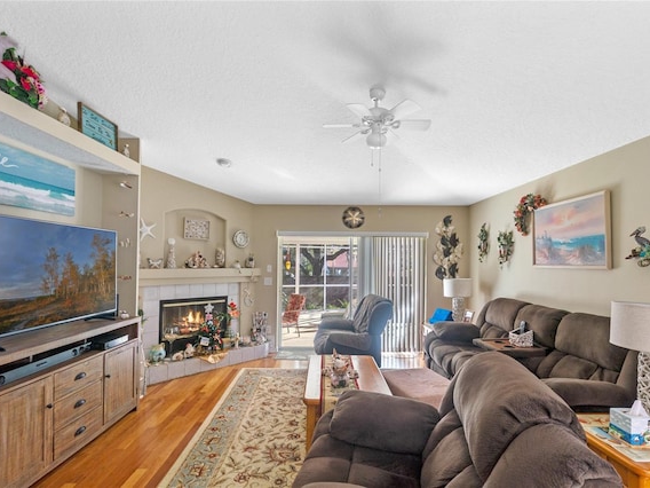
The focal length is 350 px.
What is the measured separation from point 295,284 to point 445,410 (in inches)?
202

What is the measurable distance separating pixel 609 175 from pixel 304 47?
104 inches

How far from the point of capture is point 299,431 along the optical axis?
2.92m

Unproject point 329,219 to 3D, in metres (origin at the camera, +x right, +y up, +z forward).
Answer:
(0.07, 0.41, 5.72)

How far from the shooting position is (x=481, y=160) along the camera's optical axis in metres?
3.54

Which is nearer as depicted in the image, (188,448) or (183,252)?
(188,448)

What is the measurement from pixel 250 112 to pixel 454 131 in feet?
5.76

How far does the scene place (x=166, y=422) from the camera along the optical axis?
3.11 m

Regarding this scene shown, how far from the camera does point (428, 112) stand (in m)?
2.70

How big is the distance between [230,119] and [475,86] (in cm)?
198

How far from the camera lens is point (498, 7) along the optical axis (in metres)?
1.61

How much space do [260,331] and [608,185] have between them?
4629 mm

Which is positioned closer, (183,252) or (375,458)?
(375,458)

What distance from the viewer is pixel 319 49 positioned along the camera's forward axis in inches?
82.0

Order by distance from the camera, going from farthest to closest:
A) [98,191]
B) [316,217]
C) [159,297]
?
1. [316,217]
2. [159,297]
3. [98,191]

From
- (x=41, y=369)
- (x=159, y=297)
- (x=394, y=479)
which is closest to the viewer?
(x=394, y=479)

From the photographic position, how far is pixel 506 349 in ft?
9.76

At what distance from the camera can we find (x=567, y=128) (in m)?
2.58

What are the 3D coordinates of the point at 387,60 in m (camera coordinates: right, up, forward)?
(0.38, 1.12, 2.10)

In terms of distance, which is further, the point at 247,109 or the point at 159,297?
the point at 159,297

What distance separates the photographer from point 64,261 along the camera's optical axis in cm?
265

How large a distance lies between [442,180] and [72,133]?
383 cm

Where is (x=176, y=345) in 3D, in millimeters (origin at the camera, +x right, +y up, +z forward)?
(-2001, -1368, 4711)
